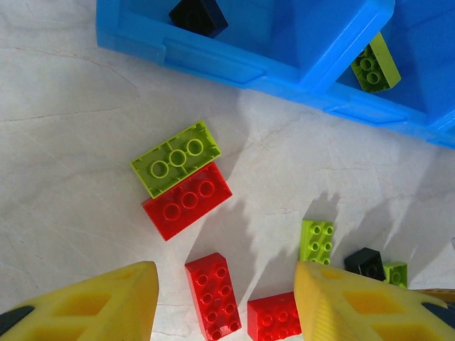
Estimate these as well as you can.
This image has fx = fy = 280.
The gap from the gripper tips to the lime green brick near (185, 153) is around 14 centimeters.
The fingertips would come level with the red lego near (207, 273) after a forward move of 10 centimeters.
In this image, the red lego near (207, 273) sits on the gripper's left.
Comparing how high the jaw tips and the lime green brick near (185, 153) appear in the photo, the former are lower.
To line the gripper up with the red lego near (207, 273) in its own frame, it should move 1 centimeter to the left and 10 centimeters down.
